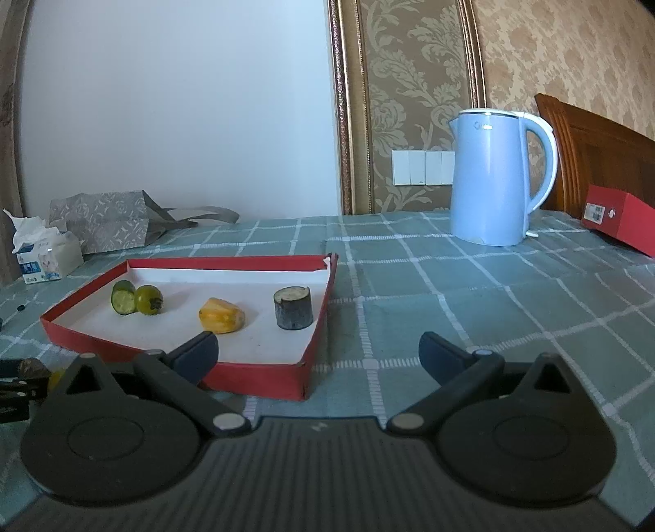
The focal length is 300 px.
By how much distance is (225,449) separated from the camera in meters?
0.047

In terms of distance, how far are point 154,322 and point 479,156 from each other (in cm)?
52.6

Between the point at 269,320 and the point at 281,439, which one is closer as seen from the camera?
the point at 281,439

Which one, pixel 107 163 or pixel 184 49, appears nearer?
pixel 184 49

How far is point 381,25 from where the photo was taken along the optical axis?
23.00 inches

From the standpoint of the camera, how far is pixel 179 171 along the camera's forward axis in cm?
78.6

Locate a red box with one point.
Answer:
(618, 217)

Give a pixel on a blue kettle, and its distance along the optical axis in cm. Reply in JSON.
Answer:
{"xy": [498, 176], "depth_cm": 42.7}

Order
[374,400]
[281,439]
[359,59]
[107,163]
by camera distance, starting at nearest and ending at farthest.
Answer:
[281,439] → [374,400] → [359,59] → [107,163]

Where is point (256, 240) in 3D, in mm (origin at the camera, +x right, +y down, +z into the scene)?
(-113, -37, 542)

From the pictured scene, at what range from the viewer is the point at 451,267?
1.271 feet

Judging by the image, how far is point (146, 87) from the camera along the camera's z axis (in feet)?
2.267

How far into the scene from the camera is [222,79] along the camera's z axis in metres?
0.701

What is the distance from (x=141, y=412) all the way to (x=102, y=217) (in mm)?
643

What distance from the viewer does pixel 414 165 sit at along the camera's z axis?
712 millimetres

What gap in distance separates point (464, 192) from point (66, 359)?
0.611 m

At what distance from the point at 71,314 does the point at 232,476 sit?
0.380 m

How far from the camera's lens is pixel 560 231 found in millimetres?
500

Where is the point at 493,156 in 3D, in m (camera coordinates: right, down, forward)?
(0.285, -0.171, 0.421)
